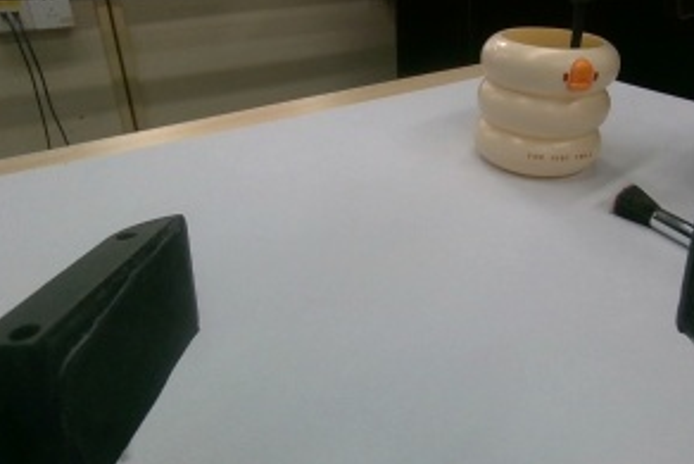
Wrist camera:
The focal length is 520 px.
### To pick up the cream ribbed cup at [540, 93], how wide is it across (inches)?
3.8 in.

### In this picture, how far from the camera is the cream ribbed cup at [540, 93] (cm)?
36.9 cm.

